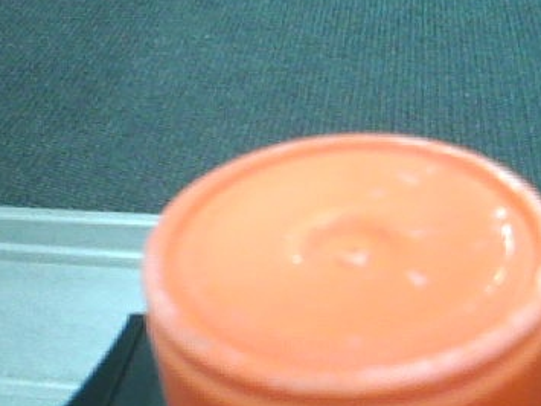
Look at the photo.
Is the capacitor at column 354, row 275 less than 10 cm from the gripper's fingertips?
Yes.
